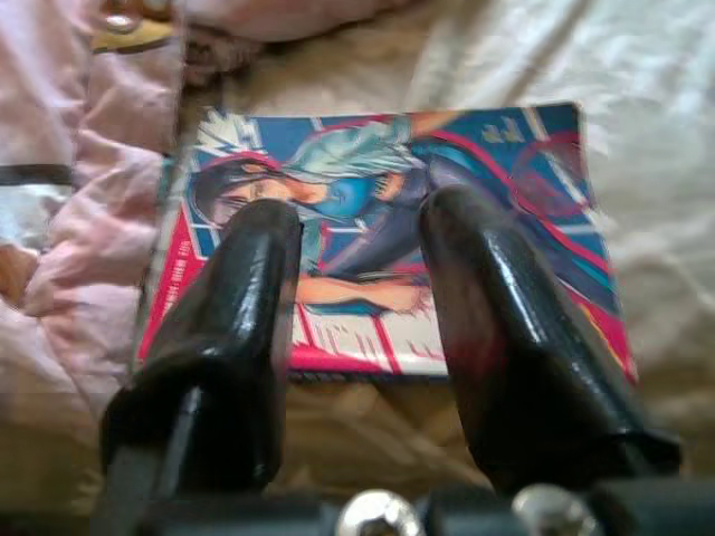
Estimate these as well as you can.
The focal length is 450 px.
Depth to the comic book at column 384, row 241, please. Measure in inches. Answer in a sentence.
The scene depth at the comic book at column 384, row 241 is 8.4 in.

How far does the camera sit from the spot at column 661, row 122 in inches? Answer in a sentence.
Judging by eye, the spot at column 661, row 122 is 10.4 in from the camera.

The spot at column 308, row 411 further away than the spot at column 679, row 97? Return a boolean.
false

